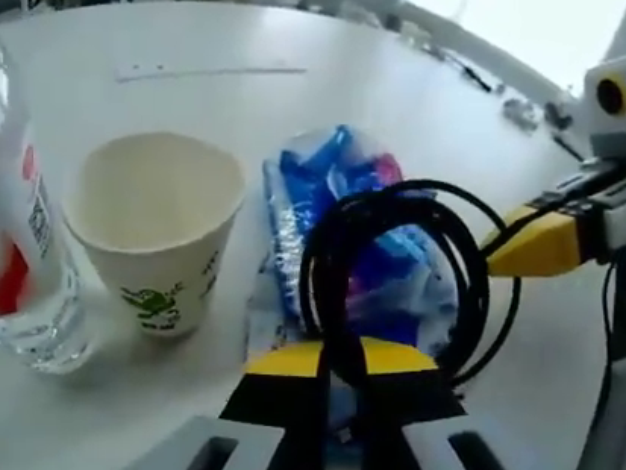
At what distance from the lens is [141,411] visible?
117 mm

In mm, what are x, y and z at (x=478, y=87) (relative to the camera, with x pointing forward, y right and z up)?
(905, 560, 494)

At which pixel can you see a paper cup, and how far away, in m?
[152,225], 0.140 m

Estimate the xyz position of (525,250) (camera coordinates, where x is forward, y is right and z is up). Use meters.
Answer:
(0.123, 0.096, -0.009)

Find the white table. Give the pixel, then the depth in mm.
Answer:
(209,59), 399 mm

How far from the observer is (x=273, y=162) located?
0.741 feet

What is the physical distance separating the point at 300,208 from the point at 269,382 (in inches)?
5.29

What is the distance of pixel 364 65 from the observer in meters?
0.587

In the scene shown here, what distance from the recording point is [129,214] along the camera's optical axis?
128 millimetres

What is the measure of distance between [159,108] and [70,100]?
0.370 feet

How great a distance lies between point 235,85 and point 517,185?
42.1 cm

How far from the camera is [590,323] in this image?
0.788 ft

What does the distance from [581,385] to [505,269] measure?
0.630 ft

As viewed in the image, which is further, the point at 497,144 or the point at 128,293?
the point at 497,144

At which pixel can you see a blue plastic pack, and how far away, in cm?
(305,190), 21.2 cm

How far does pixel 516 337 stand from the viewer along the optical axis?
20.7 centimetres

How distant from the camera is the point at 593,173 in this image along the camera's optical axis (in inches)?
5.54

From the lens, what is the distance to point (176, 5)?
2.103 ft

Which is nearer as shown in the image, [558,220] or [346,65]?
[558,220]
